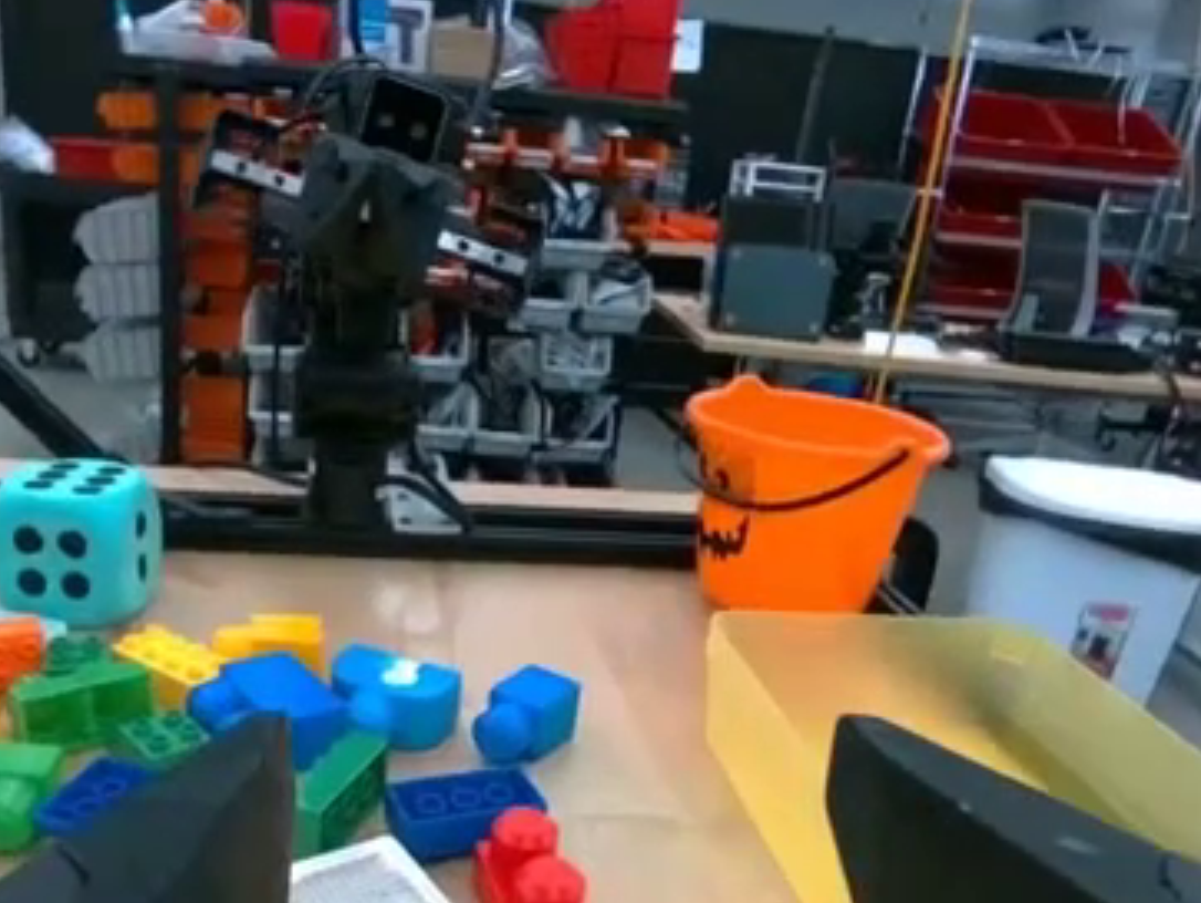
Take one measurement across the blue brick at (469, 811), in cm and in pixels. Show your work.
True size: about 6.5 cm
Opposite edges: (391, 825), (541, 800)
Size in pixels = sqrt((541 - 391)^2 + (825 - 800)^2) = 152 px
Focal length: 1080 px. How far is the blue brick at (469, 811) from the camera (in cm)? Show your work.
Distance = focal length * true size / size in pixels = 1080 * 6.5 / 152 = 46.2 cm
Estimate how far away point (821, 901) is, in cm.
42.4
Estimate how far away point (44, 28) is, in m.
3.972
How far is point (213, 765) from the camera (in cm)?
9.2
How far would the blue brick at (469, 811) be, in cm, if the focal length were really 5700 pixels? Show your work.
Distance = focal length * true size / size in pixels = 5700 * 6.5 / 152 = 243.8 cm
